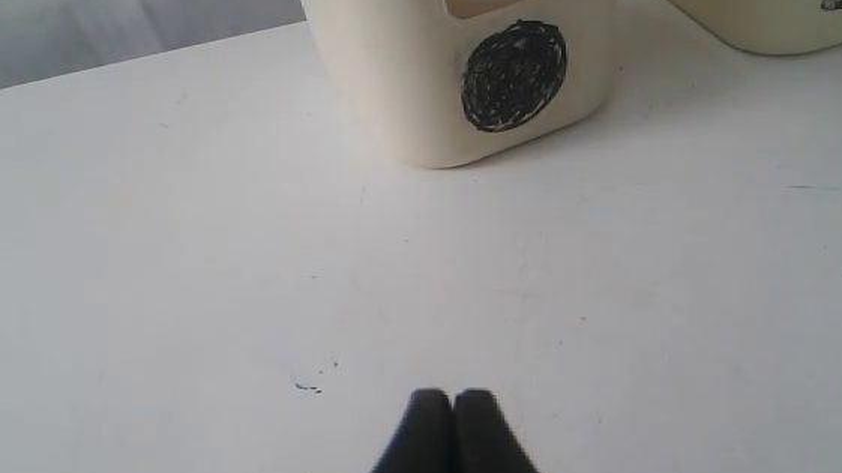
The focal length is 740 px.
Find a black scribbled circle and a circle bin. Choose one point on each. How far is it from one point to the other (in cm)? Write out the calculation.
Black scribbled circle: pixel (515, 69), depth ≈ 42.9 cm
Circle bin: pixel (455, 83), depth ≈ 42.0 cm
Difference across the image ≈ 3.6 cm
Depth difference = 42.9 - 42.0 = 0.9 cm
Distance = sqrt(difference across the image^2 + depth difference^2) = sqrt(3.6^2 + 0.9^2) = 3.7 cm
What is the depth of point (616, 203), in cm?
41.4
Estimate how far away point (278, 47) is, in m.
0.68
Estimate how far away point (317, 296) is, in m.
0.40
